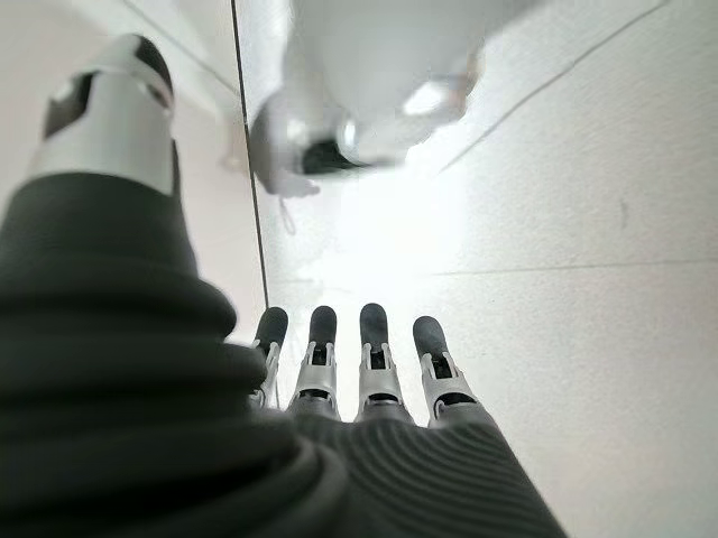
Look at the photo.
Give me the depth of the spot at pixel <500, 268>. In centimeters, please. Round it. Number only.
63

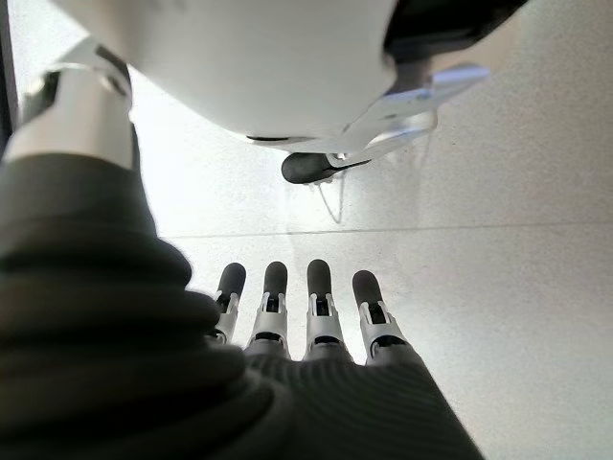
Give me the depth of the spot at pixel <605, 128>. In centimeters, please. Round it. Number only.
51

